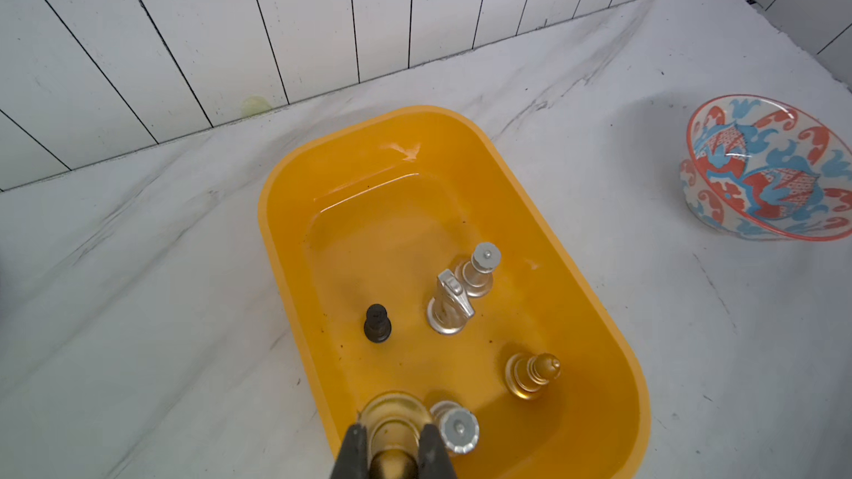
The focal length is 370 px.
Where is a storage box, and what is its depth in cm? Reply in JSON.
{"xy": [285, 219], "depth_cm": 26.2}
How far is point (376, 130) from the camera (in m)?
0.273
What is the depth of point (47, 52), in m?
0.268
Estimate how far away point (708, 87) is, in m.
0.365
